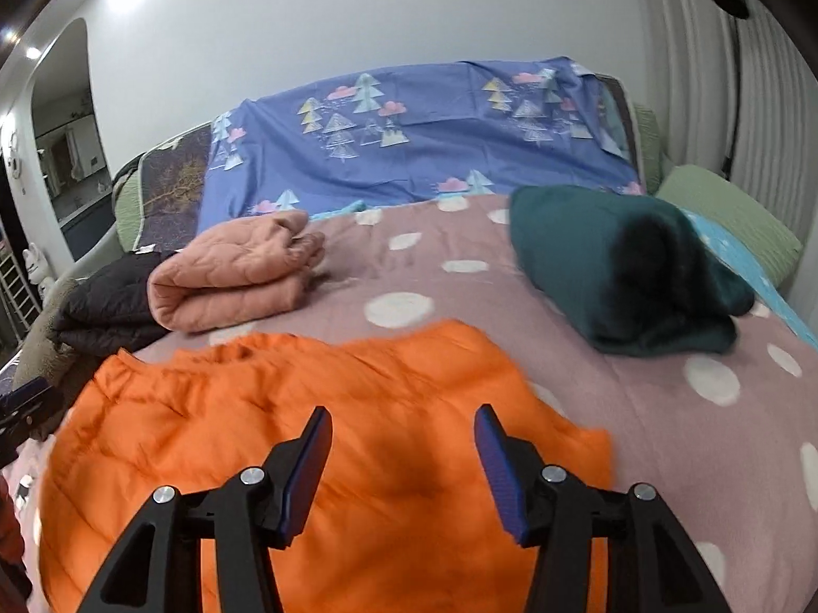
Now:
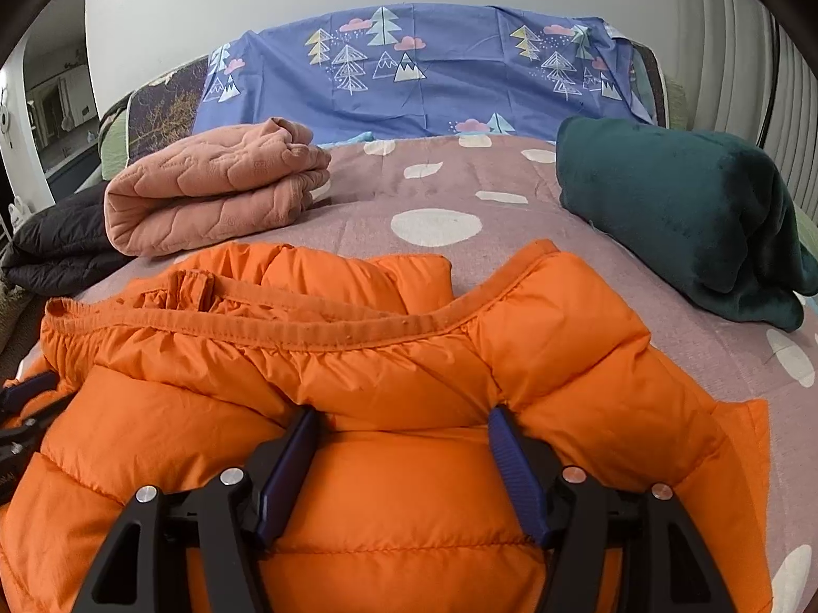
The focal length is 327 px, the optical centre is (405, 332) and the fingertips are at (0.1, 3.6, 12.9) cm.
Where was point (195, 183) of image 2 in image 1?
[221, 279]
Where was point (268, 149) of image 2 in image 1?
[274, 255]
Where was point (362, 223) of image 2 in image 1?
[345, 310]
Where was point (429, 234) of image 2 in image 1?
[391, 317]
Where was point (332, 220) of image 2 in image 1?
[324, 307]
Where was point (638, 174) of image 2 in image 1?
[555, 248]
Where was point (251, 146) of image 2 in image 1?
[261, 249]
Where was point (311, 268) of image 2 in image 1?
[309, 350]
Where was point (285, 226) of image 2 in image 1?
[291, 310]
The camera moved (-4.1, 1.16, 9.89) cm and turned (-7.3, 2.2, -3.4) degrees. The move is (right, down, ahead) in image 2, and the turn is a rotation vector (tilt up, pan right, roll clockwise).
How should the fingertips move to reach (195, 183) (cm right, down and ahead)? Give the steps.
In image 1: (221, 279)
Lens distortion: too large to triangulate
Estimated depth ≈ 21.9 cm
Right of the camera ≈ -18.3 cm
Down from the camera ≈ -13.0 cm
Offset = (right, down, depth) - fingertips = (-18.3, -13.0, 21.9) - (0.1, 3.6, 12.9) = (-18.4, -16.6, 9.0) cm
Between the fingers? no
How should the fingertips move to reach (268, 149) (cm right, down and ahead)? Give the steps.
In image 1: (274, 255)
Lens distortion: too large to triangulate
Estimated depth ≈ 22.2 cm
Right of the camera ≈ -11.3 cm
Down from the camera ≈ -15.2 cm
Offset = (right, down, depth) - fingertips = (-11.3, -15.2, 22.2) - (0.1, 3.6, 12.9) = (-11.4, -18.8, 9.3) cm
Between the fingers? no
